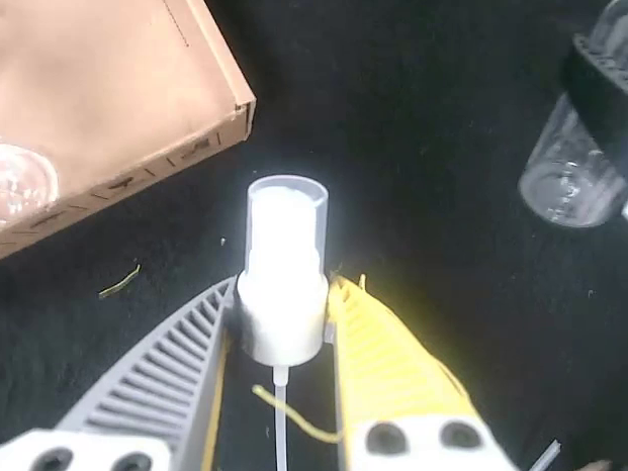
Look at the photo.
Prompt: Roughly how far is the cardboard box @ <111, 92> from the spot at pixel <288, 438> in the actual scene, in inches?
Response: ~7.4 inches

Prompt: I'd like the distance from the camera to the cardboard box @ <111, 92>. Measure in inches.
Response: ~8.8 inches

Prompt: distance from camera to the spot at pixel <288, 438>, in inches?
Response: ~8.7 inches

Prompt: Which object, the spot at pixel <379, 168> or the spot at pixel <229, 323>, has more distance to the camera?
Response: the spot at pixel <379, 168>

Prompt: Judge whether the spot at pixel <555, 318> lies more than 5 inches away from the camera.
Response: yes

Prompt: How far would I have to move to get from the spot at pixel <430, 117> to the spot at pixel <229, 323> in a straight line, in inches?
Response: ~6.9 inches

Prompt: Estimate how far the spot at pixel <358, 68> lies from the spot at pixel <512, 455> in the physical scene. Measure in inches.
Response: ~8.3 inches

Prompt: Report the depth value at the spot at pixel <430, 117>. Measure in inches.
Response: ~9.7 inches

